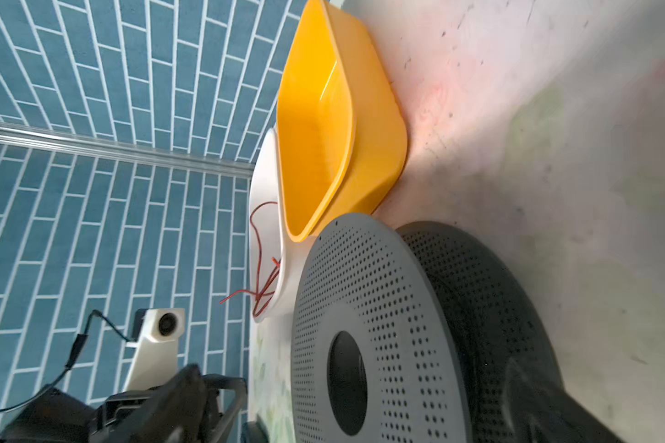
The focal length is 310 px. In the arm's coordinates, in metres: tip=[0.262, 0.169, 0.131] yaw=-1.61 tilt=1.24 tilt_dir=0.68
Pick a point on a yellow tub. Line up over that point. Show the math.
Yellow tub: at (348, 107)
Spot straight below the gripper: (562, 353)
Gap right in the image ≈ -0.076 m
Gap up in the image ≈ 0.148 m
Image right, in the arm's axes = (cos(yaw), sin(yaw)) = (cos(-1.61), sin(-1.61)) = (-0.039, -0.999)
Image up, in the arm's axes = (-sin(yaw), cos(yaw)) = (0.999, -0.039)
Move = gap right * image right + gap up * image up = -0.076 * (-0.039, -0.999) + 0.148 * (0.999, -0.039) = (0.151, 0.070) m
Goal = tip + move = (0.262, 0.169) + (0.151, 0.070) = (0.413, 0.239) m
Length of the move = sqrt(0.151^2 + 0.070^2) = 0.166 m
Lined up before the move (within 0.02 m)? 0.166 >= 0.02, so no
